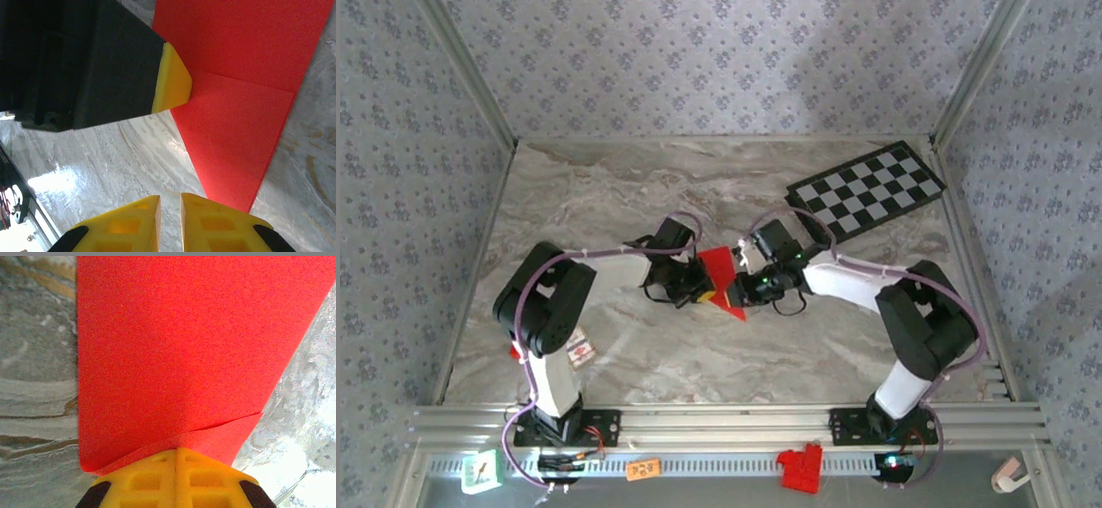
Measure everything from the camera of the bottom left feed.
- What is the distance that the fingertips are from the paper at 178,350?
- 5 centimeters
